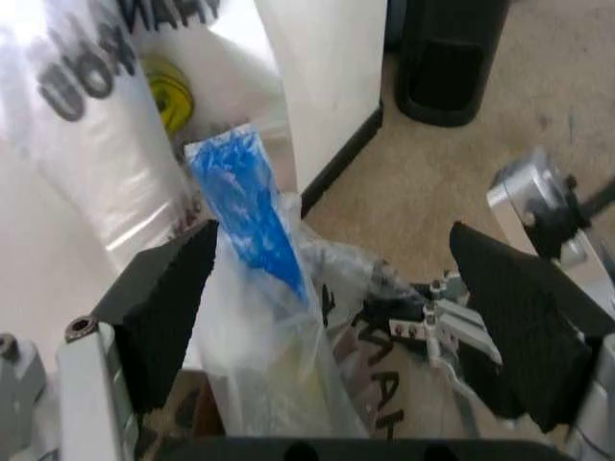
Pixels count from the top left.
Input: distance camera the spot at pixel x=442, y=20
(in cm) Write numbers in words.
Output: Sixty-nine centimetres.
Input: Which of the spot at pixel x=419, y=200 or the spot at pixel x=185, y=124 is the shorter distance from the camera?
Output: The spot at pixel x=185, y=124.
Input: Does the spot at pixel x=171, y=84 lie farther from the camera than the spot at pixel x=473, y=196? Yes or no?
Output: No.
Input: How much distance separates the camera from the spot at pixel x=542, y=125 in cm? Write numbers in words.
Output: Eighty-one centimetres.
Input: Quick one: depth of the spot at pixel x=528, y=351 in cm? Write numbers in words.
Output: Nine centimetres.
Input: What's the length of the vector from the spot at pixel x=171, y=84 to the spot at pixel x=542, y=125 in cm? Write numbers in words.
Output: Ninety centimetres.
Input: I want to know how far the spot at pixel x=419, y=200 is from the spot at pixel x=473, y=196. (in cm) Write numbers in words.
Output: Twelve centimetres.
Input: Give me the direct distance from the spot at pixel x=185, y=124 to the spot at pixel x=528, y=351. (in cm) Write numbers in words.
Output: Thirty-six centimetres.
